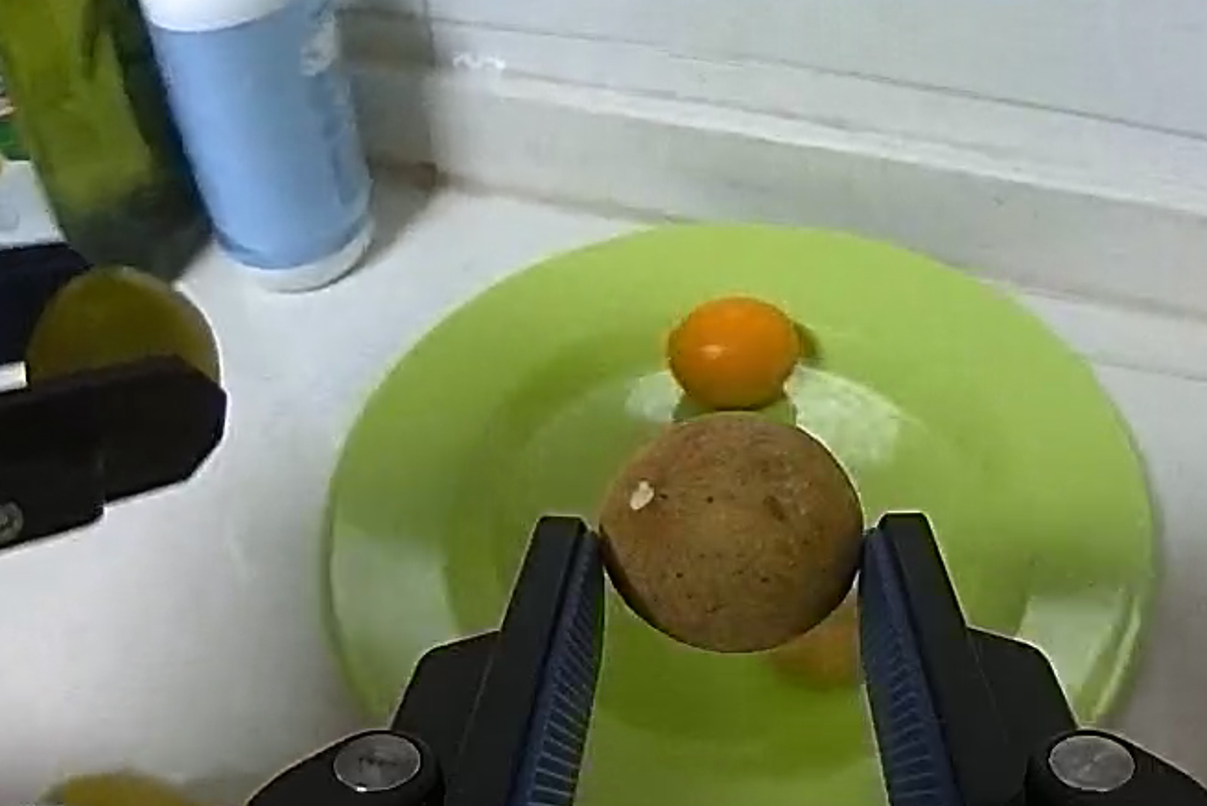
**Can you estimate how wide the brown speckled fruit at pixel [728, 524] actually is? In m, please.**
~0.027 m

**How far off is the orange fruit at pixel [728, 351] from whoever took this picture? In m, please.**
~0.320 m

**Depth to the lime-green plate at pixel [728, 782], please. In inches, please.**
~9.5 in

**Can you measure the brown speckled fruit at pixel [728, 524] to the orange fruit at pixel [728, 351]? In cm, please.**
~20.7 cm

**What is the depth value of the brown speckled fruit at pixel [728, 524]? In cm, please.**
~11.3 cm

